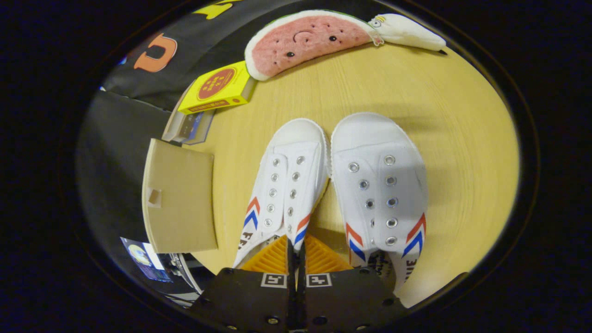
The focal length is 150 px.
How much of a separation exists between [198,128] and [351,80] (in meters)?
0.411

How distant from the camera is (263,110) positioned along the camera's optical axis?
0.247 metres

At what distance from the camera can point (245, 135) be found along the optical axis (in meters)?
0.257

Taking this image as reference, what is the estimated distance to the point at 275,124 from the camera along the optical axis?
225 millimetres

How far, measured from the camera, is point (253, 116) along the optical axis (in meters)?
0.257

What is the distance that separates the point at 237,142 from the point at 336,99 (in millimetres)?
199

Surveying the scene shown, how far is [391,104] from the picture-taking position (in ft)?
0.487

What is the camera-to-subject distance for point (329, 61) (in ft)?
0.676

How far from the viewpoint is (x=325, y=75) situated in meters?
0.202

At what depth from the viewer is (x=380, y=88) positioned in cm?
15.6

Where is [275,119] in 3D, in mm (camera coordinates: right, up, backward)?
(-41, 94, -228)

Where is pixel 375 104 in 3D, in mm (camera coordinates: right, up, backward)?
(98, 97, -158)

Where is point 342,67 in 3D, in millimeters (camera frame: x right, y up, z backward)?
(74, 205, -190)

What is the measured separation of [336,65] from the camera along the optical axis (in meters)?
0.196
